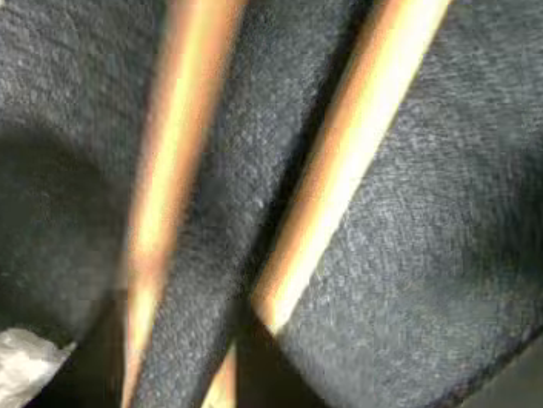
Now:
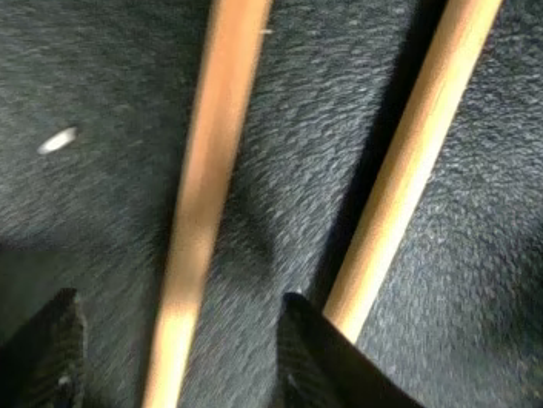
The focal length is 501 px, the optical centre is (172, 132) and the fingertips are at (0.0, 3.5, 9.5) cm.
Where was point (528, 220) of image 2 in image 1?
[529, 134]
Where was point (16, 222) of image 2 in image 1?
out of view
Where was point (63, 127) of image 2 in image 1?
out of view
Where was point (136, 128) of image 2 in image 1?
out of view
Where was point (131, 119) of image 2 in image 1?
out of view
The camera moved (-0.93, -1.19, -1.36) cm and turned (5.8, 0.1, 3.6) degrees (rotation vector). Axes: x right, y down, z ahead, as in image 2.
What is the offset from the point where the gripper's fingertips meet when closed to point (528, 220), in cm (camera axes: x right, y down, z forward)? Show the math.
In image 1: (529, 134)
Lens distortion: small
Corrected for the turn = (529, 134) rotated by (-5.8, -0.1, -3.6) degrees = (530, 162)
Shift in y = 162 - 220 = -58 px
Pixels from centre = 162 - 132 = 30 px
Depth = (focal length * move down - pixels from centre * move ahead) / shift = (501 * (-1.19) - 30 * (-1.36)) / (-58) = (-596.19 - (-40.8)) / (-58) = -555.39 / (-58) = 9.6 cm
Right of the camera = (x - centre x) * depth / focal length = (528 - 172) * 9.6 / 501 = 6.8 cm
Down from the camera = (y - centre y) * depth / focal length = (220 - 132) * 9.6 / 501 = 1.7 cm
From the fingertips = (right, down, depth) - fingertips = (6.8, 1.7, 9.6) - (0.0, 3.5, 9.5) = (6.8, -1.8, 0.1) cm
If I closed now, would that point be between the fingertips? no
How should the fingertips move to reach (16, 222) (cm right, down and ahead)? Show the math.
In image 1: out of view, so can't triangulate
Estimated depth ~ 10.4 cm
Right of the camera = (x - centre x) * depth / focal length = (16 - 172) * 10.4 / 501 = -3.2 cm
Down from the camera = (y - centre y) * depth / focal length = (222 - 132) * 10.4 / 501 = 1.9 cm
From the fingertips = (right, down, depth) - fingertips = (-3.2, 1.9, 10.4) - (0.0, 3.5, 9.5) = (-3.2, -1.6, 0.9) cm
If I closed now, would that point be between the fingertips? maybe
